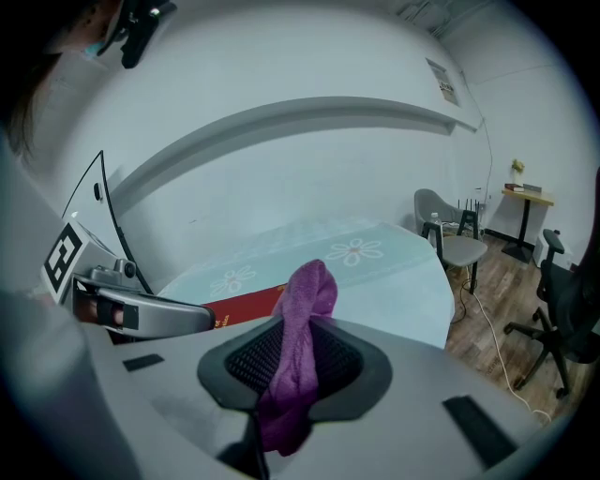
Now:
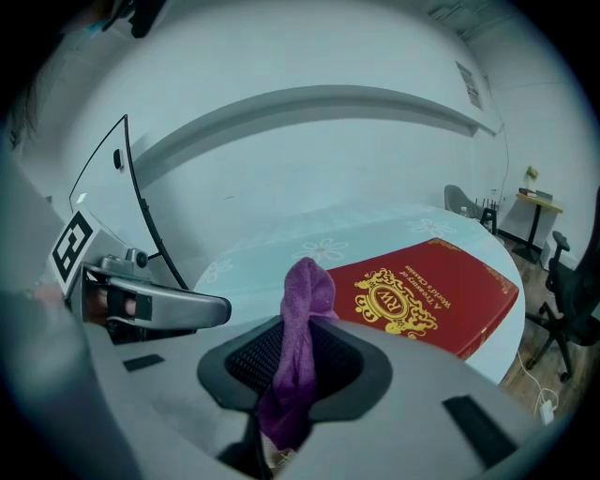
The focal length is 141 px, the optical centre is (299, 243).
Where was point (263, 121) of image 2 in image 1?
[218, 147]
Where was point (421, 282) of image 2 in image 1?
hidden
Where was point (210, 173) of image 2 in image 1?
[175, 200]
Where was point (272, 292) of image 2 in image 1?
hidden
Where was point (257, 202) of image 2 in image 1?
[217, 224]
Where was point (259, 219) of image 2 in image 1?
[220, 240]
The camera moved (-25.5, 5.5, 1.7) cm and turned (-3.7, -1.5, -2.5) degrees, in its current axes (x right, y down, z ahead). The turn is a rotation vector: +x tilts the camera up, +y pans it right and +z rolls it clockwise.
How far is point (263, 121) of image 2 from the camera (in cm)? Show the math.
In image 1: (218, 147)
Lens distortion: too large to triangulate
Depth by eye: about 67.2 cm
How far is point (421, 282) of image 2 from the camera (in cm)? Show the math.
In image 1: hidden, so can't triangulate
Depth by eye: about 14.0 cm
